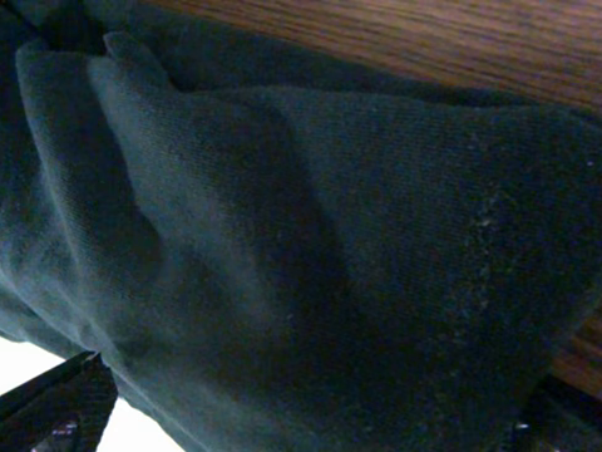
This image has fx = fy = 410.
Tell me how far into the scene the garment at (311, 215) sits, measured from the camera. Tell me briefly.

7.6 cm from the camera.

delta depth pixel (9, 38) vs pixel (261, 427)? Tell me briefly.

Around 3.8 cm deeper.

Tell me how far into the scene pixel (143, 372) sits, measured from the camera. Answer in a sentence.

It's roughly 8.8 cm from the lens.

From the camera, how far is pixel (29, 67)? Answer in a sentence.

Its depth is about 9.9 cm.

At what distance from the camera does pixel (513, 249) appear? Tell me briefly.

6.2 cm, roughly.

